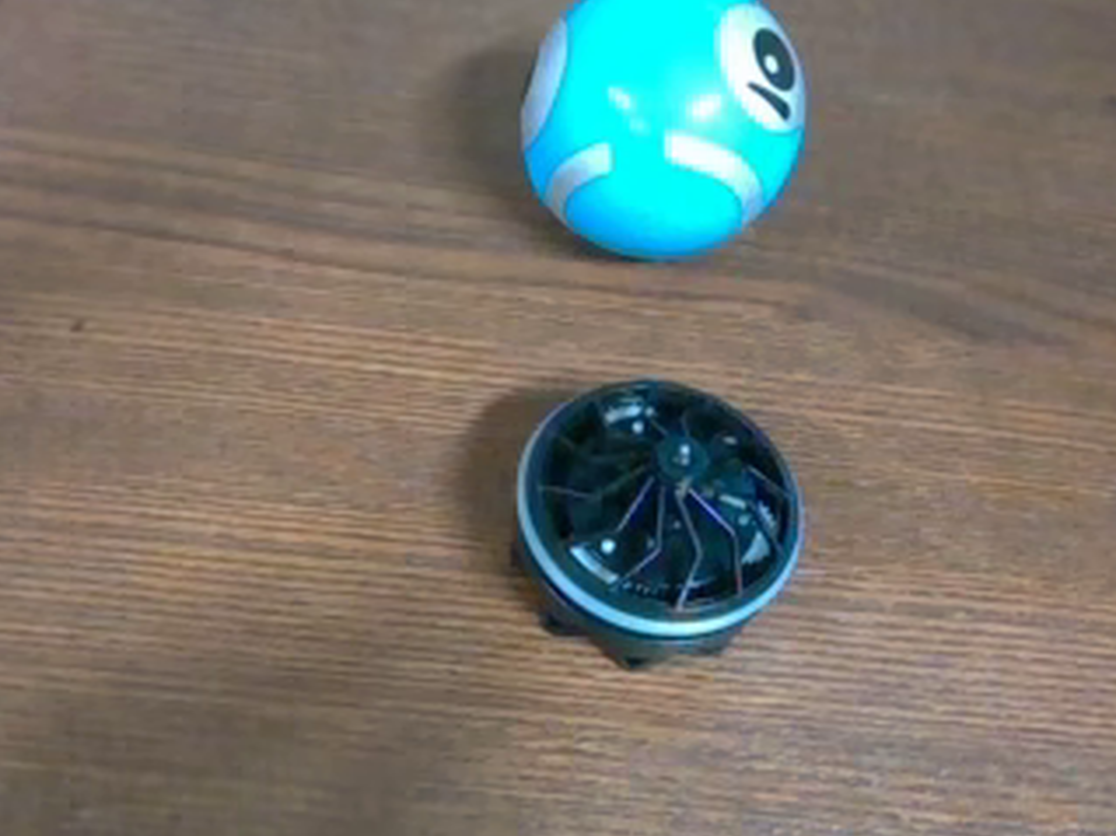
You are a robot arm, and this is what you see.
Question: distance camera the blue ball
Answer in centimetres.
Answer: 22.4cm

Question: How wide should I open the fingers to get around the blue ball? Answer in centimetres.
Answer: 5.7cm

